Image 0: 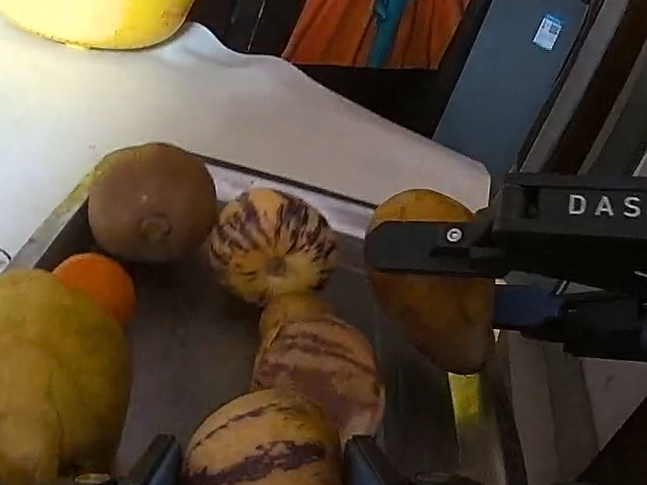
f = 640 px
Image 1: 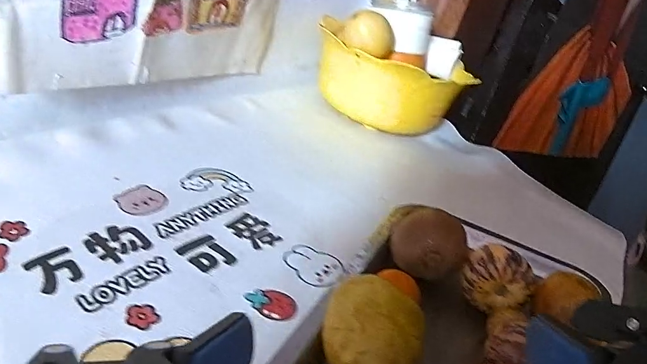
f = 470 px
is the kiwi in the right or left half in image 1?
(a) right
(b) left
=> (a) right
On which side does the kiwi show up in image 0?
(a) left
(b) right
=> (a) left
